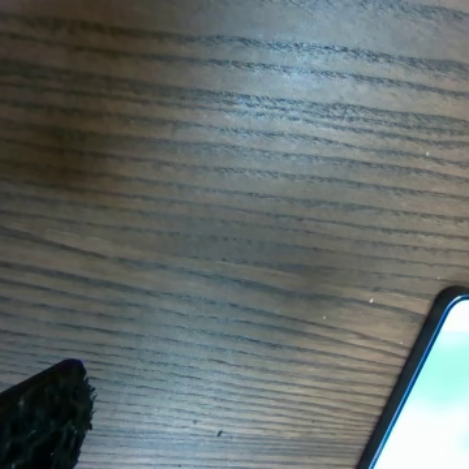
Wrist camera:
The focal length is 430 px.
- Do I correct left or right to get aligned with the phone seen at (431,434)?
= right
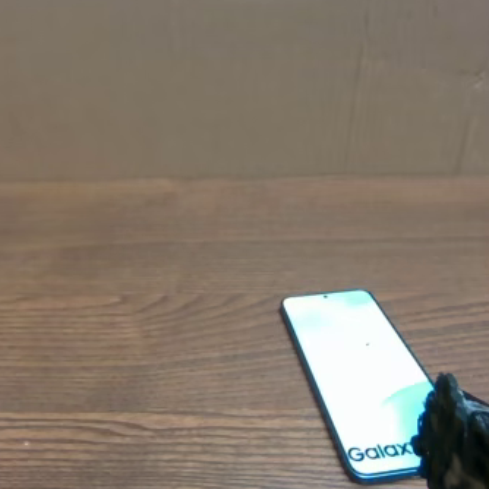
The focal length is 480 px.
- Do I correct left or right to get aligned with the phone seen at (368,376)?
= right
